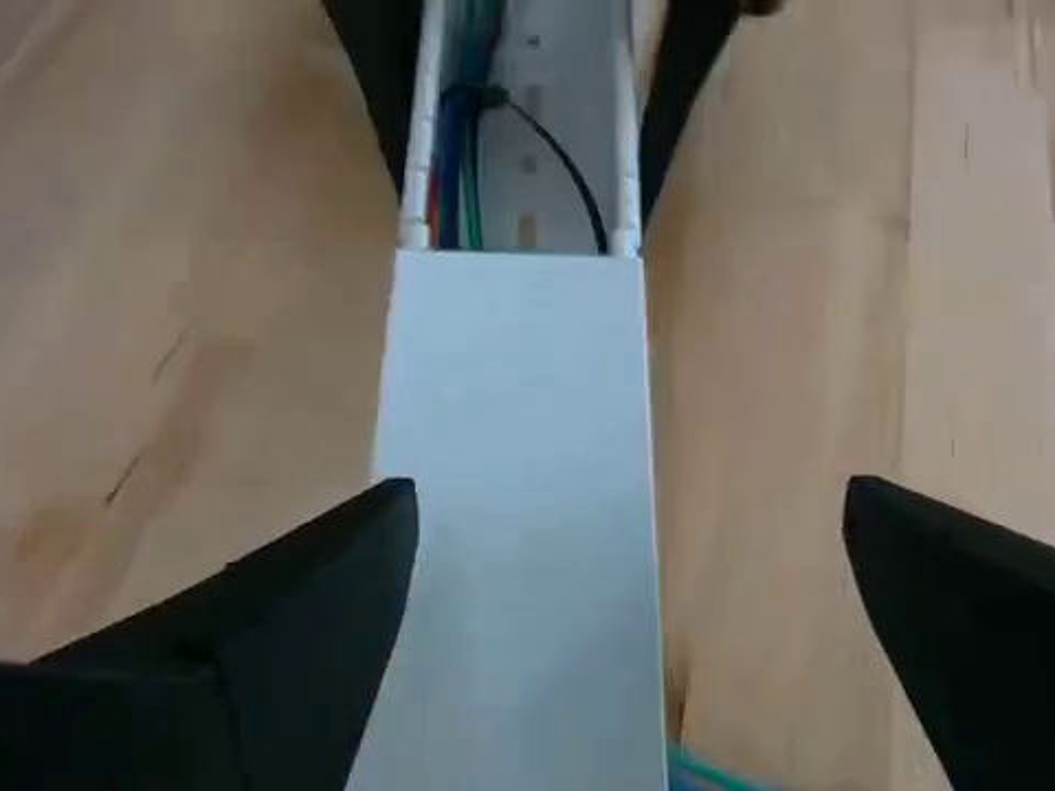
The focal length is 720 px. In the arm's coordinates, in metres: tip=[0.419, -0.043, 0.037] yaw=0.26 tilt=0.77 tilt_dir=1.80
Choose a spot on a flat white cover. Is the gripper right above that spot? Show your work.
Flat white cover: pixel (524, 506)
Spot straight below the gripper: (648, 536)
Gap right in the picture ≈ -0.020 m
Gap up in the picture ≈ 0.005 m
Picture right, in the arm's axes = (cos(yaw), sin(yaw)) = (cos(0.26), sin(0.26)) = (0.966, 0.257)
Picture up, in the arm's axes = (-sin(yaw), cos(yaw)) = (-0.257, 0.966)
Move = gap right × picture right + gap up × picture up = -0.020 × (0.966, 0.257) + 0.005 × (-0.257, 0.966) = (-0.021, 0.000) m
Goal = tip + move = (0.419, -0.043) + (-0.021, 0.000) = (0.398, -0.043) m
Length of the move = √((-0.021)² + 0.000²) = 0.021 m
Lined up (within 0.02 m)? 0.021 ≥ 0.02, so no
